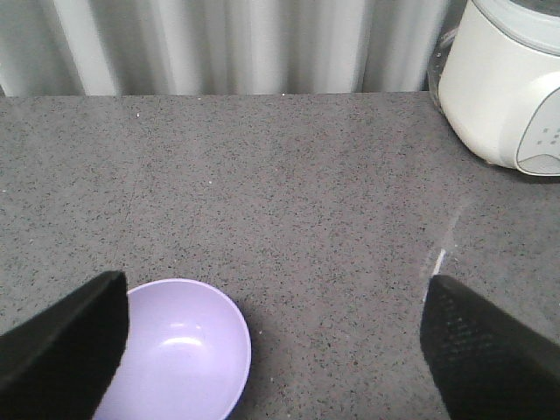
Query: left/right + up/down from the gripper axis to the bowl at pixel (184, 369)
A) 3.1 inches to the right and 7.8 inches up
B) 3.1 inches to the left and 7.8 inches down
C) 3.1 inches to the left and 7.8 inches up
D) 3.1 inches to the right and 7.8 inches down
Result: B)
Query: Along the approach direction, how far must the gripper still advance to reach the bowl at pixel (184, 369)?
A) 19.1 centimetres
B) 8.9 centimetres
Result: A)
